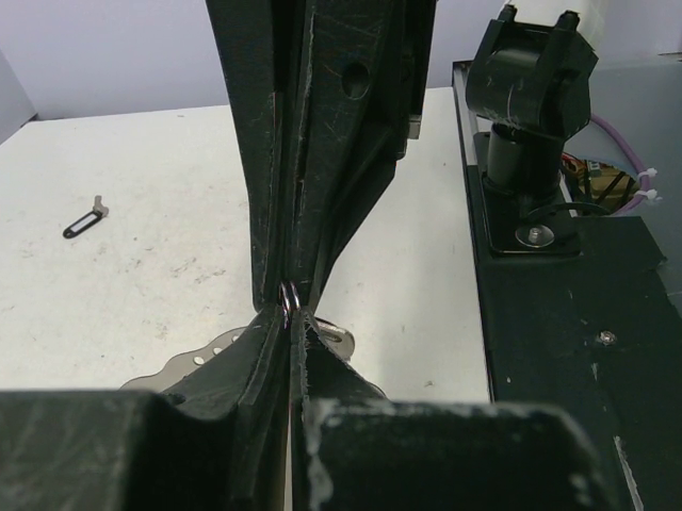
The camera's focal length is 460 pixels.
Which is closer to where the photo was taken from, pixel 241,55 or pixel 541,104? pixel 241,55
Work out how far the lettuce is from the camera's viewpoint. not in frame
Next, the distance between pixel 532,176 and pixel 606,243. 8.2 cm
